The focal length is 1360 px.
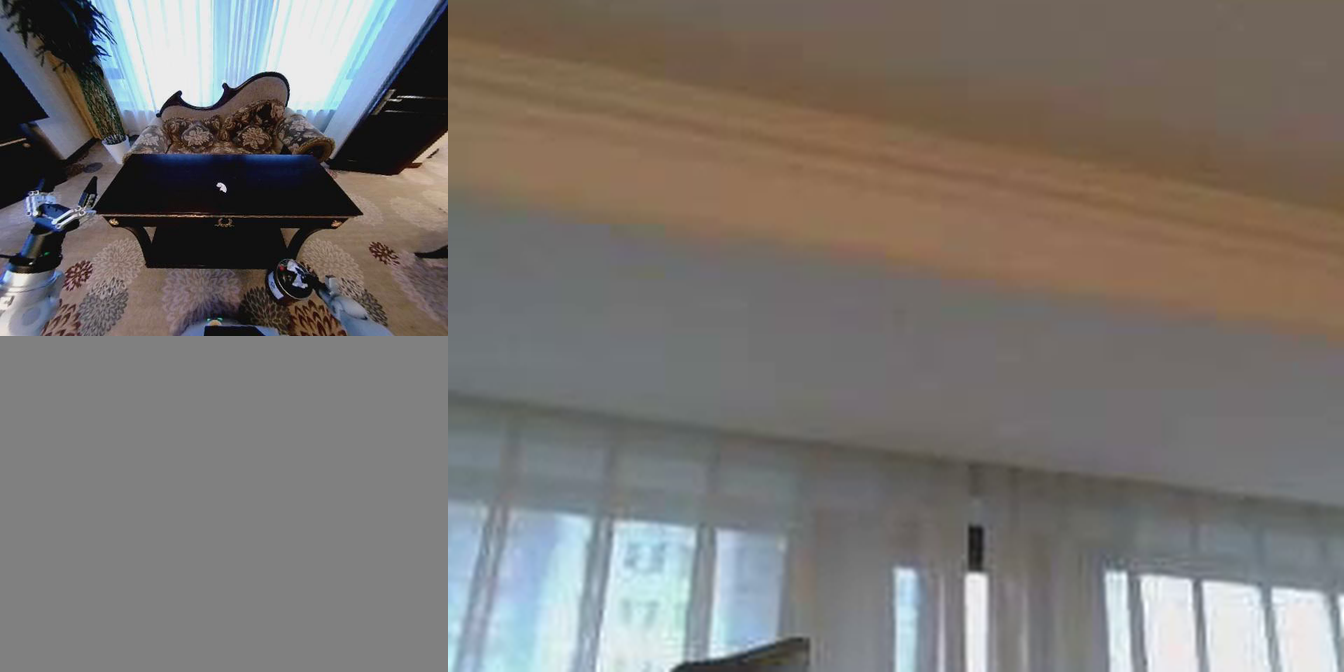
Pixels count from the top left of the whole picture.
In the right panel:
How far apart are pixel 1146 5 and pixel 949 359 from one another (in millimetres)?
733

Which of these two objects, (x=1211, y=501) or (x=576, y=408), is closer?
(x=576, y=408)

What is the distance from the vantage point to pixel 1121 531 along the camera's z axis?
9.911 ft

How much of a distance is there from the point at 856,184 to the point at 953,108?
0.189 metres

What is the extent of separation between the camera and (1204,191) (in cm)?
224.8

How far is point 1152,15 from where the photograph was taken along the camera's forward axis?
189.2 centimetres

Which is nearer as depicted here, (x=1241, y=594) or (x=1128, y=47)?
(x=1128, y=47)

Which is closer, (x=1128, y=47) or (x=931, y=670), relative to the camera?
(x=1128, y=47)

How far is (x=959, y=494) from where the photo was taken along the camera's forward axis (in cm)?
295.1

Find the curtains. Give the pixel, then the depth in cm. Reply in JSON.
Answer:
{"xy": [986, 650], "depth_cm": 281.6}

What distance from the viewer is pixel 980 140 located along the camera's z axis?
217.3 centimetres

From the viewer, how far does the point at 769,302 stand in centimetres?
218.9

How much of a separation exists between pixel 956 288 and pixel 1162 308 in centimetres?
33.8

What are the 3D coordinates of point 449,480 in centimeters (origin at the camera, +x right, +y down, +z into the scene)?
(-83.5, 27.4, 268.0)

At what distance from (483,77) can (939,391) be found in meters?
0.923

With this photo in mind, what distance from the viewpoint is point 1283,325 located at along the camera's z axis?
7.193 feet

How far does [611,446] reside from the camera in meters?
2.797

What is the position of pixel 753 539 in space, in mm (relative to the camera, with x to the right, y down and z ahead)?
(-278, 407, 2773)
